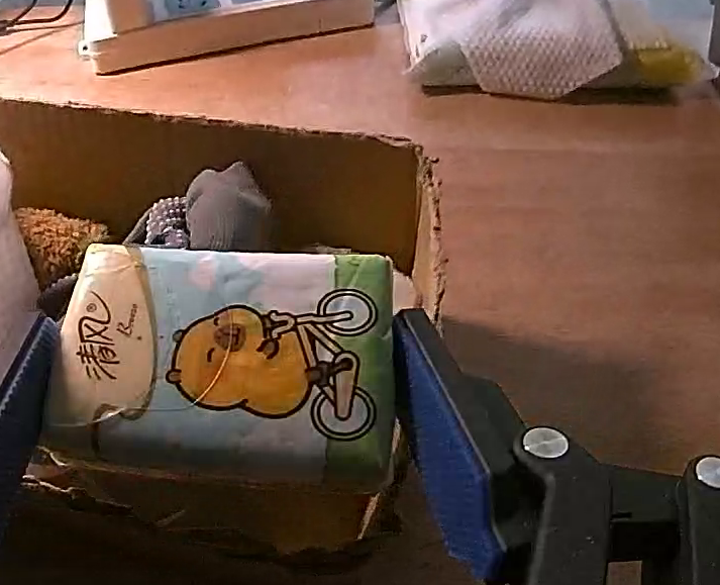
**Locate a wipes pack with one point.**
(x=533, y=44)

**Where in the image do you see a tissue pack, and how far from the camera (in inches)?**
(x=230, y=363), 4.3 inches

